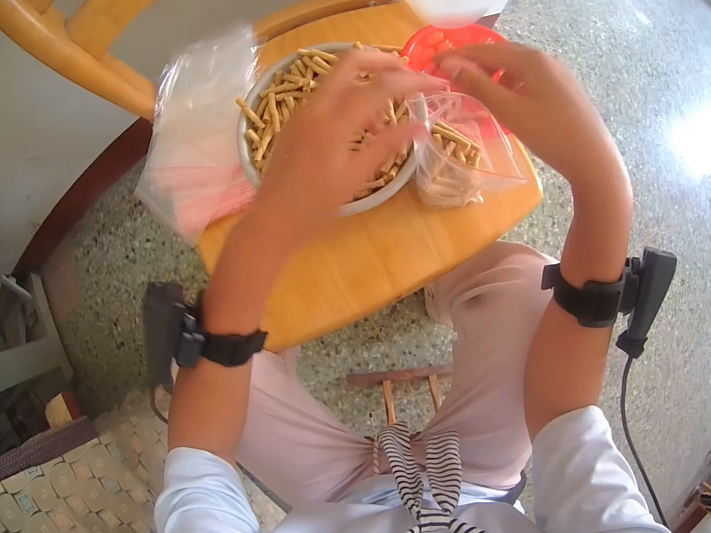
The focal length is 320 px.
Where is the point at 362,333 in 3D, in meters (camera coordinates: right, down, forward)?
(0.017, 0.170, 0.802)

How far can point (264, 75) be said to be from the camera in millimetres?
292

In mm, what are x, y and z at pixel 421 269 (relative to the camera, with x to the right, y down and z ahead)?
(75, 4, 361)

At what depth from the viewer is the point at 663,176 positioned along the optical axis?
722 millimetres

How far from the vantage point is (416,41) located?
0.984ft

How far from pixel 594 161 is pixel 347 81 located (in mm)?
151

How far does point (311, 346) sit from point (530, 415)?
629mm

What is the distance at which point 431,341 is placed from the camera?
0.796 meters

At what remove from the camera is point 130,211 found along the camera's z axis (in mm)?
782

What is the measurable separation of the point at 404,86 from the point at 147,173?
1.120 ft

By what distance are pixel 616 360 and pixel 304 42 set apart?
1.204 metres

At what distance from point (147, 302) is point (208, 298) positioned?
0.157 feet

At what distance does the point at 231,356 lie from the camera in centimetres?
21.7

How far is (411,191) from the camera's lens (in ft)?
1.146

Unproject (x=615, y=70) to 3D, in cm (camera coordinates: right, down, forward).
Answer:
(90.2, -69.9, 69.9)

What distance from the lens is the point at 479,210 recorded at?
1.160 feet

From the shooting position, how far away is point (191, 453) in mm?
205
